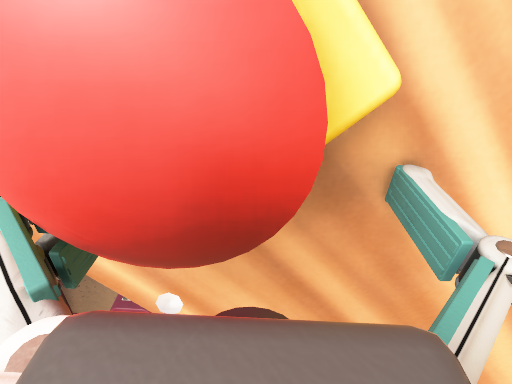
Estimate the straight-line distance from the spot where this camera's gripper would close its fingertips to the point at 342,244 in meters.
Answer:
0.061

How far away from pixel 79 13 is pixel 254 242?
43 mm

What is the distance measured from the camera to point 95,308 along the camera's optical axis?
3.545 feet

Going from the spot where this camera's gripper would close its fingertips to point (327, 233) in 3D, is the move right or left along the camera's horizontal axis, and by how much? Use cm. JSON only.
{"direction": "right", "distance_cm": 3.6}

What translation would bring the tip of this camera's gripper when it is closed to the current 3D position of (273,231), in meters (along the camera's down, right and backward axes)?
(0.015, 0.003, 0.076)

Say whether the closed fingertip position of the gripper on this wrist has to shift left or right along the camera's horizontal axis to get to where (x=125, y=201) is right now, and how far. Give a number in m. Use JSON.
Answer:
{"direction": "left", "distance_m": 0.021}

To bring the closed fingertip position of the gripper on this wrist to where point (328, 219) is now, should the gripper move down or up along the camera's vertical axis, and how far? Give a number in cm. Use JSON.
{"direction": "down", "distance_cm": 2.1}

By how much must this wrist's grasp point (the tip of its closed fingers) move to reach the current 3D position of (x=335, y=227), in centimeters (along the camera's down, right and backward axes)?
(2.5, 4.0, -1.6)

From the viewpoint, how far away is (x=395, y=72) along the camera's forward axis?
0.278ft

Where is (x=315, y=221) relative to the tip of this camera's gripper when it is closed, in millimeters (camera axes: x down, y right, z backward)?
(22, 29, -14)

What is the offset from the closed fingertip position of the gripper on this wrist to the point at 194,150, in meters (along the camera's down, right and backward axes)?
(0.002, -0.009, 0.091)

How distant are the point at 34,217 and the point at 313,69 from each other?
5.4 cm

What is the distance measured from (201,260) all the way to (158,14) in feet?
0.141

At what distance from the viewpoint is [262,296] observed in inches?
7.09

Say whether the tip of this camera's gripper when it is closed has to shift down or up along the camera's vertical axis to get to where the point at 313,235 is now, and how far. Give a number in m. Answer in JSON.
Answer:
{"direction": "down", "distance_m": 0.030}

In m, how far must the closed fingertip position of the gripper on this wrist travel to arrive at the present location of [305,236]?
0.044

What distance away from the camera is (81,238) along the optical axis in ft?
0.176

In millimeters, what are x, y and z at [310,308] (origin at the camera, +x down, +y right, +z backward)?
(73, 34, -186)

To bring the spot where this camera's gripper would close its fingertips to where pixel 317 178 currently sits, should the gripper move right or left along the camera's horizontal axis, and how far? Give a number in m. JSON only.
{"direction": "right", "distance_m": 0.027}

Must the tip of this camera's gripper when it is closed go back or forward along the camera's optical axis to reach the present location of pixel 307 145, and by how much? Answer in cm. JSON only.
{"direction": "back", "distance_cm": 8.7}
